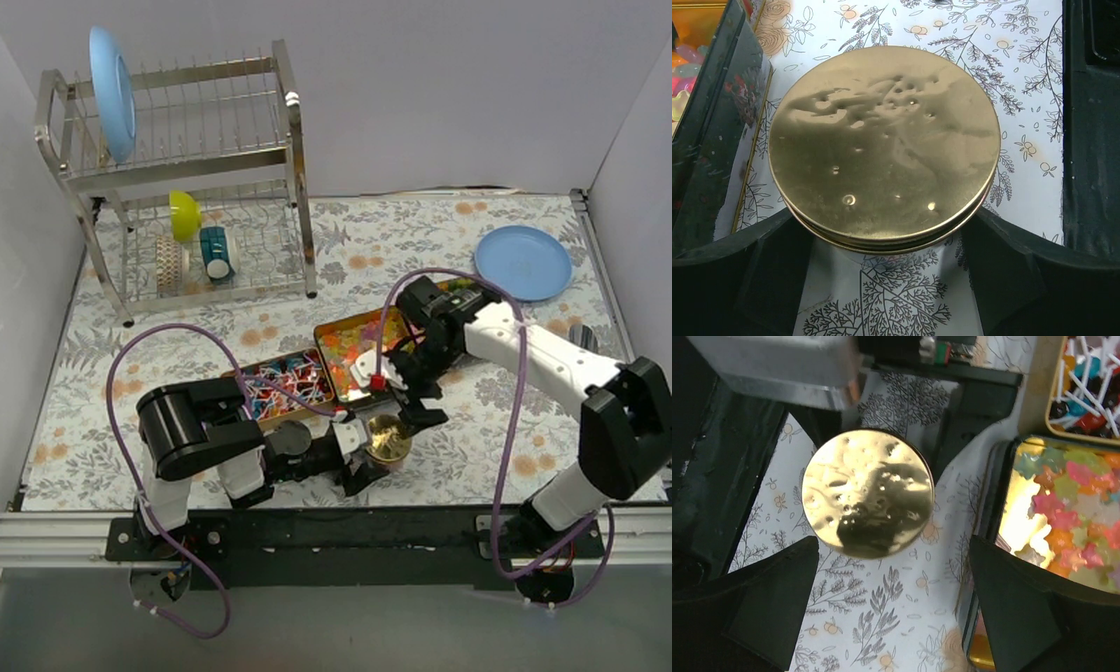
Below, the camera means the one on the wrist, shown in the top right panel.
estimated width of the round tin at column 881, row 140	8 centimeters
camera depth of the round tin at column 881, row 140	9 centimeters
